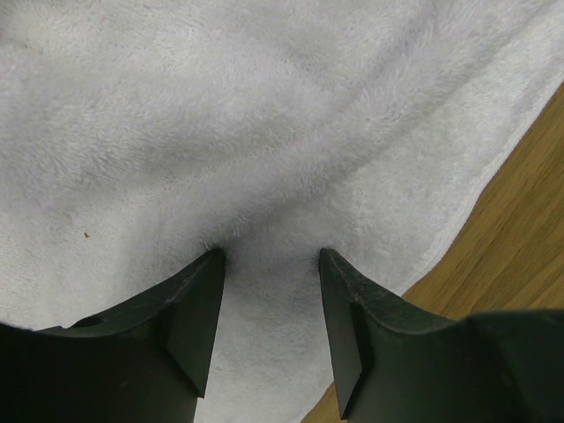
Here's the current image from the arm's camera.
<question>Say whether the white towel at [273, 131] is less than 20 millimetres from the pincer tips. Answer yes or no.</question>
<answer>no</answer>
